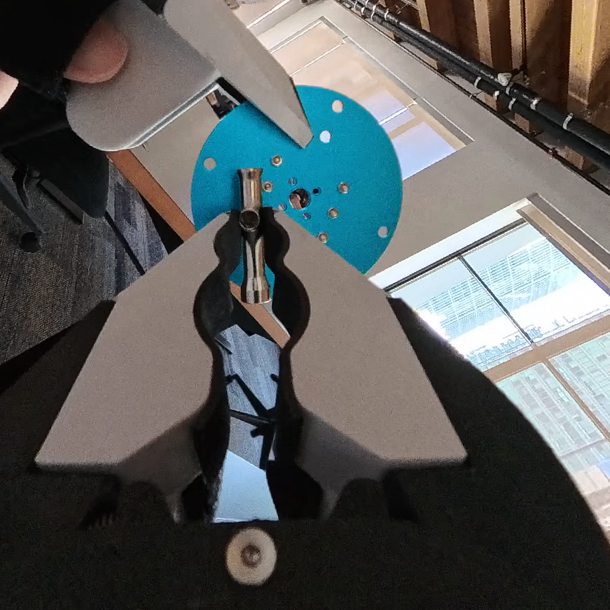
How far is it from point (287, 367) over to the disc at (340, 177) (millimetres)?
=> 100 millimetres
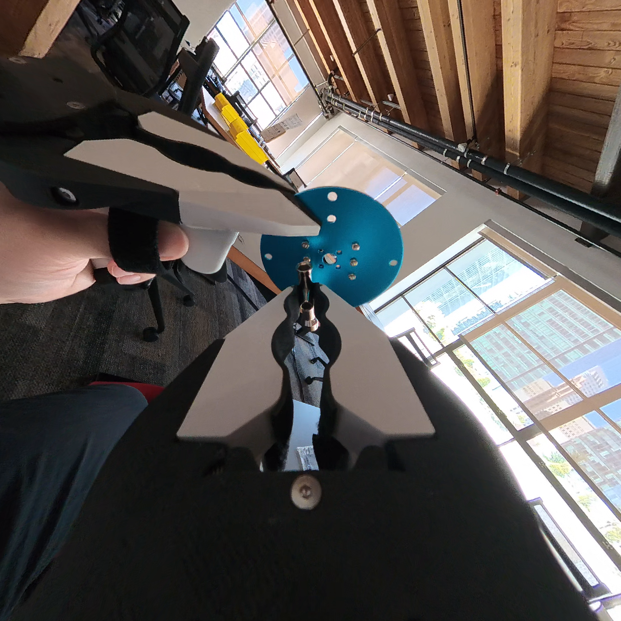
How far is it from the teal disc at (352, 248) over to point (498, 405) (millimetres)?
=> 3885 millimetres
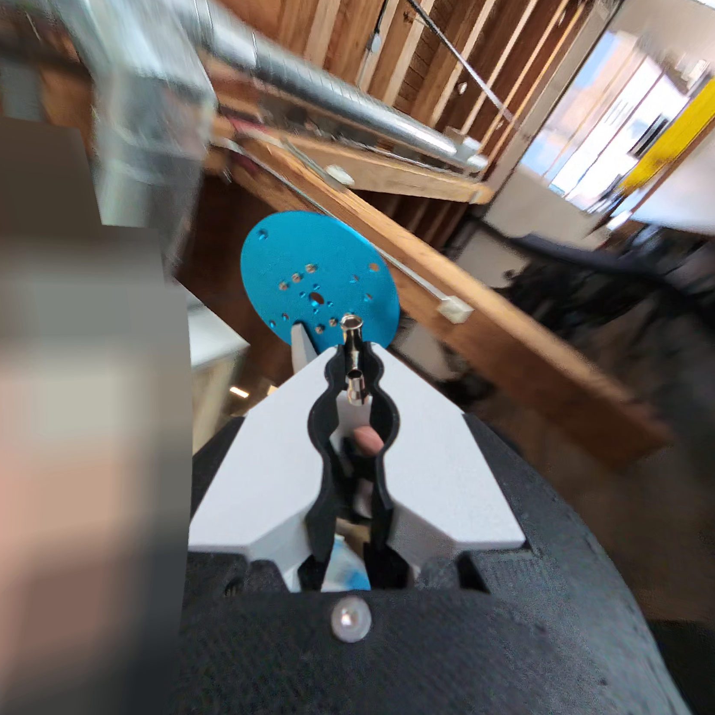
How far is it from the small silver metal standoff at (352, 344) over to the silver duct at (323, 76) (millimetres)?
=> 3015 millimetres
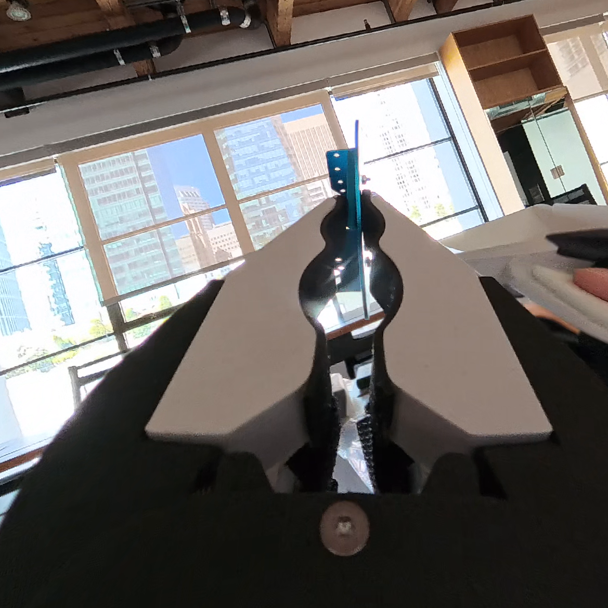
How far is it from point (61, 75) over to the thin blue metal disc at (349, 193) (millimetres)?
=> 3682 millimetres
